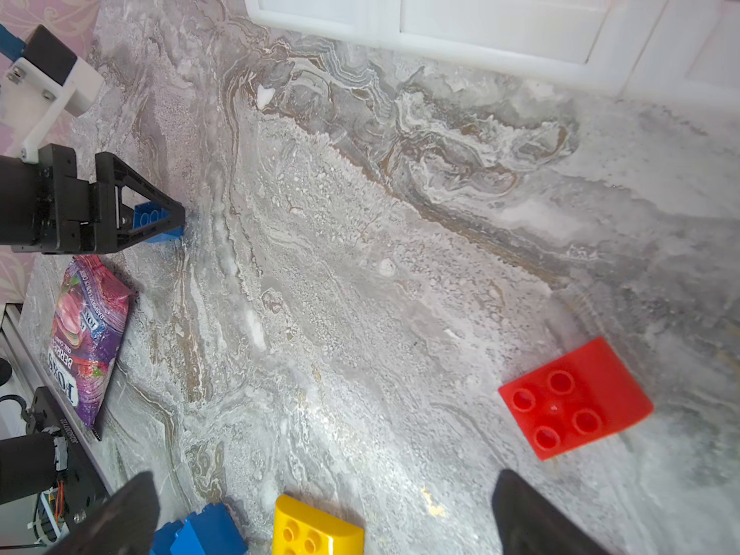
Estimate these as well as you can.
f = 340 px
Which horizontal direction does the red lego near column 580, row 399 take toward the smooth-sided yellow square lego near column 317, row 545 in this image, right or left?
left
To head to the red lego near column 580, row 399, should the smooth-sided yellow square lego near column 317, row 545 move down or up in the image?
up
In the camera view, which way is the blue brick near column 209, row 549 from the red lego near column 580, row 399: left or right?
left
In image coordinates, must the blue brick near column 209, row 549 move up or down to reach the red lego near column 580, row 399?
up
